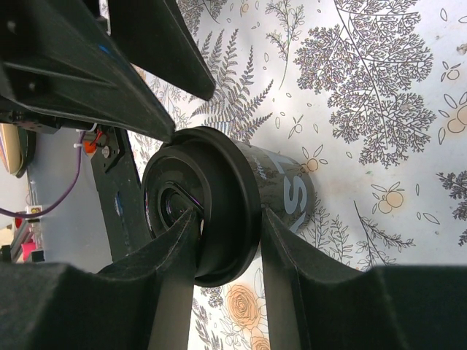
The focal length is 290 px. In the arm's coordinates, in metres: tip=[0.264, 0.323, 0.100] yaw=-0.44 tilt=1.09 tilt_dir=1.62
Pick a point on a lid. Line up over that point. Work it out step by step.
Lid: at (232, 189)
Going straight down, the gripper lands at: (297, 207)
Offset right in the picture ≈ 0.008 m, after correcting for the viewing angle (in raw pixels, the point is left of the landing spot)
Offset up in the picture ≈ 0.013 m
Picture right, in the arm's axes = (cos(yaw), sin(yaw)) = (cos(-0.44), sin(-0.44)) = (0.905, -0.426)
Picture up, in the arm's axes = (-sin(yaw), cos(yaw)) = (0.426, 0.905)
Move = offset right × picture right + offset up × picture up = 0.008 × (0.905, -0.426) + 0.013 × (0.426, 0.905) = (0.013, 0.008) m
New position = tip + move = (0.264, 0.323) + (0.013, 0.008) = (0.277, 0.331) m
Length of the move = √(0.013² + 0.008²) = 0.015 m
Lined up to begin with (within 0.02 m)? 0.015 < 0.02, so yes
